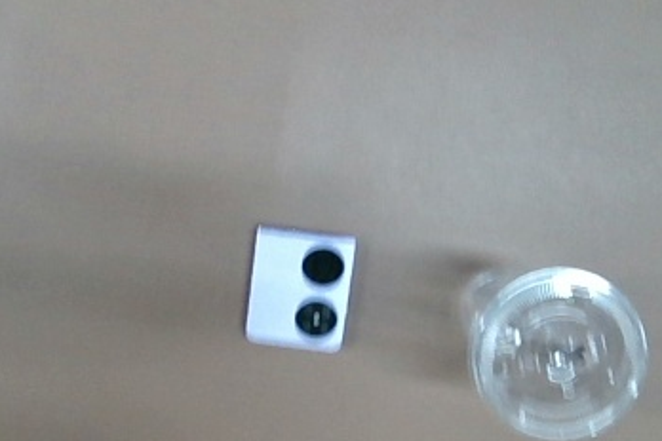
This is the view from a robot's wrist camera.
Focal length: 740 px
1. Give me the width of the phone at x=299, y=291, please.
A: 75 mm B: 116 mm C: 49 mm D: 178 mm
A
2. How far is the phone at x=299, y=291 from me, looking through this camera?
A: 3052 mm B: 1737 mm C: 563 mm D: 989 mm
C
